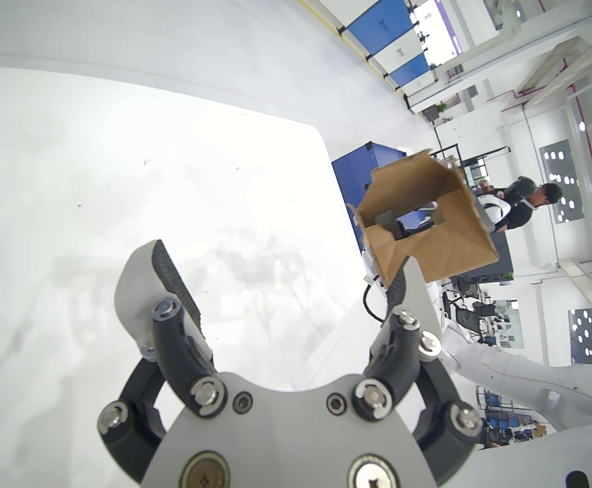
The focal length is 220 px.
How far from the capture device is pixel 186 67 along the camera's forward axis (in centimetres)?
123.4

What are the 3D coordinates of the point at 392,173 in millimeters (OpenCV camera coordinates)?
(76, -56, 159)

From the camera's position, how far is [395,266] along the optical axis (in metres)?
0.180

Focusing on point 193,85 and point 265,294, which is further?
point 193,85

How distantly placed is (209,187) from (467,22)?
714.8 centimetres

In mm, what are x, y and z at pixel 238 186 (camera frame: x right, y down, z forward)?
(-103, -131, 454)

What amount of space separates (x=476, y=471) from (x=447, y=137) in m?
7.994

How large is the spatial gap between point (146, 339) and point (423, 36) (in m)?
6.451

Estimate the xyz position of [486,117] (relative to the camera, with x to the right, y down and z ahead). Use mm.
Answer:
(5213, -3499, 5409)

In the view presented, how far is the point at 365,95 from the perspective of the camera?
3622 mm

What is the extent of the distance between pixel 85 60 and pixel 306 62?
2.202m

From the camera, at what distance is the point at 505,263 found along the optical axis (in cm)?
416.5

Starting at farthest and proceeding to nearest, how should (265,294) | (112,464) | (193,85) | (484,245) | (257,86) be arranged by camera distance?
1. (257,86)
2. (193,85)
3. (265,294)
4. (112,464)
5. (484,245)

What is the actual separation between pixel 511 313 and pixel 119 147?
7.414 meters

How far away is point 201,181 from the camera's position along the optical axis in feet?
1.297

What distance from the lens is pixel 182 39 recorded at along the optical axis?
124.6 centimetres

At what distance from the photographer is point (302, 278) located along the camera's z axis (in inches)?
21.40

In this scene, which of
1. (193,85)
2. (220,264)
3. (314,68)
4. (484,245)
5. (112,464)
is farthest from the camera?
(314,68)

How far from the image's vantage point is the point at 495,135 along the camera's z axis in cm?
534.1

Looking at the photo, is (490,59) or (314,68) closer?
(314,68)

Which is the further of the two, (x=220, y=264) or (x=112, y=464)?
(x=220, y=264)

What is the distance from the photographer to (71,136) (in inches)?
10.42

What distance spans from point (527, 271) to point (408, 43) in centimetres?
559.9
